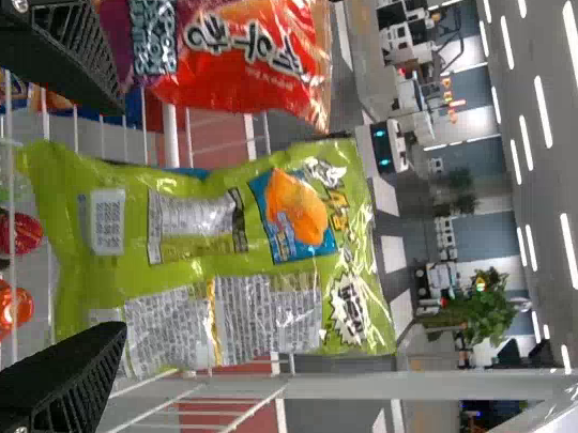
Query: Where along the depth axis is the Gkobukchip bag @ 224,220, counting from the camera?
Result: 27.7 cm
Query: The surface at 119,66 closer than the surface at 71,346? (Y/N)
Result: N
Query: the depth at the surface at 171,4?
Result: 27.9 cm
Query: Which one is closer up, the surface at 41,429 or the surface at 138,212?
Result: the surface at 41,429
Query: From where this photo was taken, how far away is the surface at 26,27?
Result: 10.9 cm
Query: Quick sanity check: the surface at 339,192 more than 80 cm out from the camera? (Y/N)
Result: N
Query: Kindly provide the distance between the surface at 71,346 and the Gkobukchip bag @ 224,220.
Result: 15.3 cm
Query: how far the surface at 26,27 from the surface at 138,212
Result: 15.4 cm
